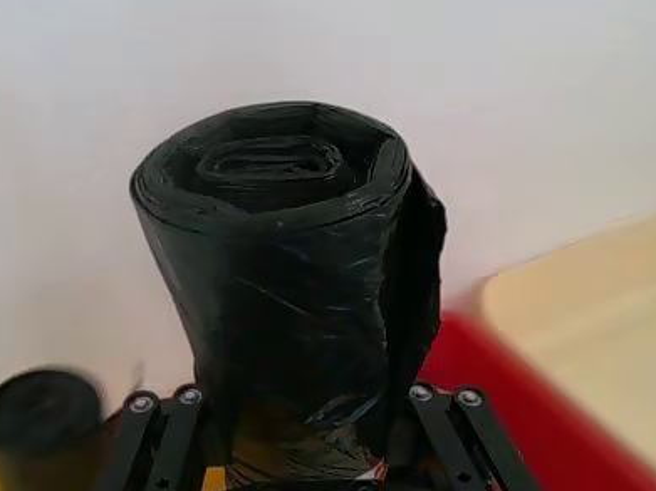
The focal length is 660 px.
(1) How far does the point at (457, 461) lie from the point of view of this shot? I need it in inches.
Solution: 5.2
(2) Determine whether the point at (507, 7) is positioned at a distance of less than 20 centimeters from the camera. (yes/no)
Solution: no
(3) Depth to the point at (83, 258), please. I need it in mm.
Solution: 315
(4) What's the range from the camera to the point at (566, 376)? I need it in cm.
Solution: 51.0
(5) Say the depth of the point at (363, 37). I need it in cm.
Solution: 34.4
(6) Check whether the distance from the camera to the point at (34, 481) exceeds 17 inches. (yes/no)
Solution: no
